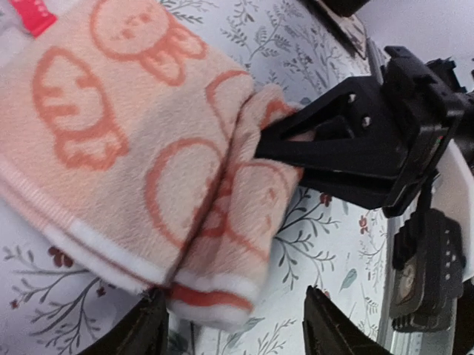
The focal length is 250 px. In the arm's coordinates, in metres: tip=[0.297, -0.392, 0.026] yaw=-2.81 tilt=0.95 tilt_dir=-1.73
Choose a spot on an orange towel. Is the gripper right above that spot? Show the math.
Orange towel: at (141, 148)
Spot straight below the gripper: (235, 301)
Offset right in the image ≈ -0.042 m
Offset up in the image ≈ 0.060 m
Image right, in the arm's axes = (cos(yaw), sin(yaw)) = (cos(-2.81), sin(-2.81)) = (-0.946, -0.326)
Image up, in the arm's axes = (-sin(yaw), cos(yaw)) = (0.326, -0.946)
Move = offset right × image right + offset up × image up = -0.042 × (-0.946, -0.326) + 0.060 × (0.326, -0.946) = (0.059, -0.043) m
Goal = tip + move = (0.297, -0.392) + (0.059, -0.043) = (0.356, -0.435) m
Length of the move = √(0.059² + (-0.043)²) = 0.073 m
Lined up (within 0.02 m)? 0.073 ≥ 0.02, so no
